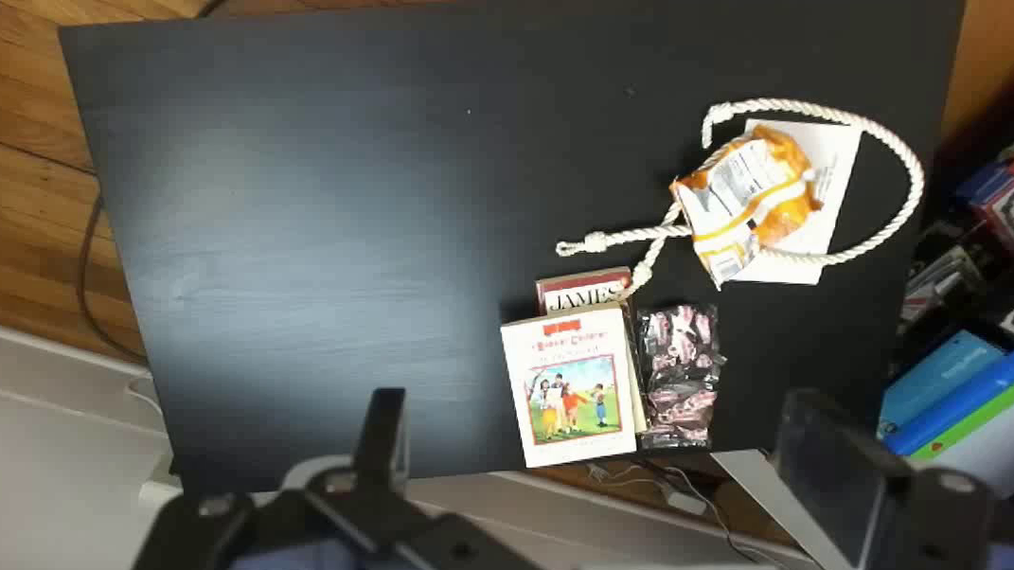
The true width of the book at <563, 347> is 13.6 centimetres.
